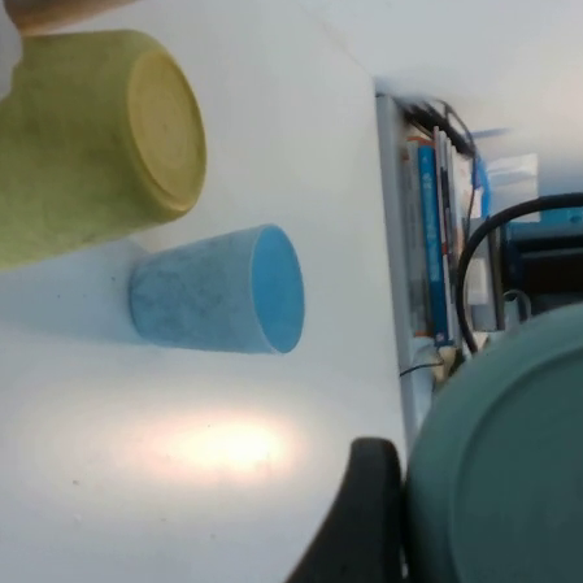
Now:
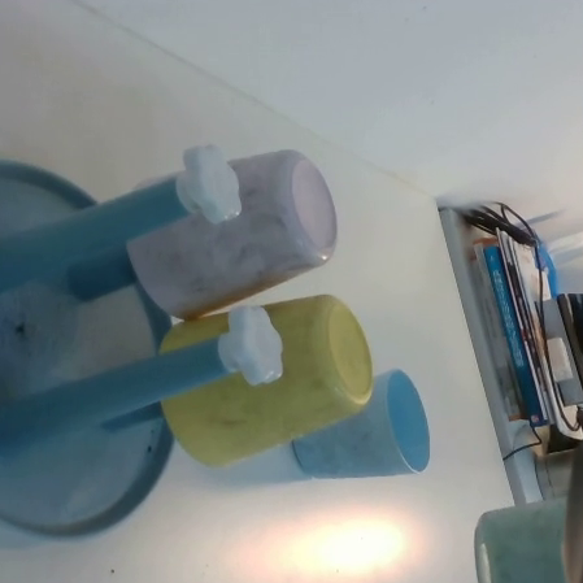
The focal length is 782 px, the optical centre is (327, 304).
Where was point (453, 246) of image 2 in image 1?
[386, 140]
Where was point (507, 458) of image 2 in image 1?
[403, 375]
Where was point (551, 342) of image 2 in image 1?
[471, 262]
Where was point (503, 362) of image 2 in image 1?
[417, 275]
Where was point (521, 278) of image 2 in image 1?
[452, 188]
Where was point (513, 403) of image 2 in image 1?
[421, 319]
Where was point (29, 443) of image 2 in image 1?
out of view
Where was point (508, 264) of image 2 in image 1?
[441, 168]
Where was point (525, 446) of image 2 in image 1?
[425, 364]
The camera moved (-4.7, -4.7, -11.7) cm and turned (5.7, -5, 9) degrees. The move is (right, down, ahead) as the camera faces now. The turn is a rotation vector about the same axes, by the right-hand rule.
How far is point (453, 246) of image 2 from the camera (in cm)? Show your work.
Same point in image 1: (386, 140)
Lens distortion: small
Without the rotation = (386, 140) rotated by (-5.7, 5, -9) degrees = (433, 206)
Disparity in y = 206 - 246 = -40 px
Pixels from centre = 206 - 304 = -98 px
Depth = (focal length * move down - pixels from centre * move ahead) / disparity = (782 * (-4.7) - (-98) * (-11.7)) / (-40) = (-3675.4 - 1146.6) / (-40) = -4822 / (-40) = 120.5 cm
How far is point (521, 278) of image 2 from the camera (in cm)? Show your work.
Same point in image 1: (452, 188)
Lens distortion: small
Without the rotation = (452, 188) rotated by (-5.7, 5, -9) degrees = (507, 242)
Disparity in y = 242 - 278 = -36 px
Pixels from centre = 242 - 304 = -62 px
Depth = (focal length * move down - pixels from centre * move ahead) / disparity = (782 * (-4.7) - (-62) * (-11.7)) / (-36) = (-3675.4 - 725.4) / (-36) = -4400.8 / (-36) = 122.2 cm
